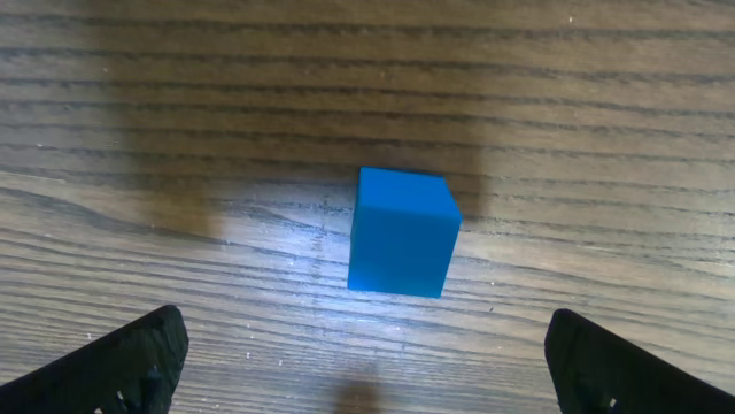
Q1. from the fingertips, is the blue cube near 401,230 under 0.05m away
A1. yes

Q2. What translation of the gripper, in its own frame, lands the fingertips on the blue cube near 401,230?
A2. right: 0.008m / up: 0.025m / forward: 0.008m

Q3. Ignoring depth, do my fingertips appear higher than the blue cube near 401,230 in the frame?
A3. no

